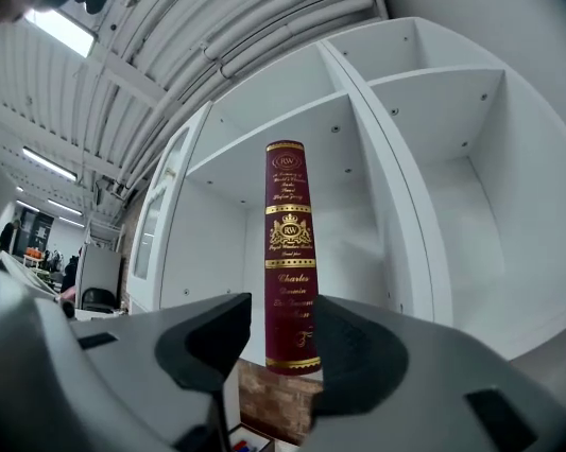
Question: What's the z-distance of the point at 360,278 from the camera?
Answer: The point at 360,278 sits 31.8 cm from the camera.

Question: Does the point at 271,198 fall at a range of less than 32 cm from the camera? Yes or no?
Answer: Yes.

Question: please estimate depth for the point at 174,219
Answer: From the viewpoint of this photo, the point at 174,219 is 31.9 cm away.

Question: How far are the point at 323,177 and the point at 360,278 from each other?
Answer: Going straight from the point at 323,177 to the point at 360,278 covers 24.4 cm.

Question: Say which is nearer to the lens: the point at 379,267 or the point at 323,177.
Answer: Of the point at 379,267 and the point at 323,177, the camera is closer to the point at 379,267.

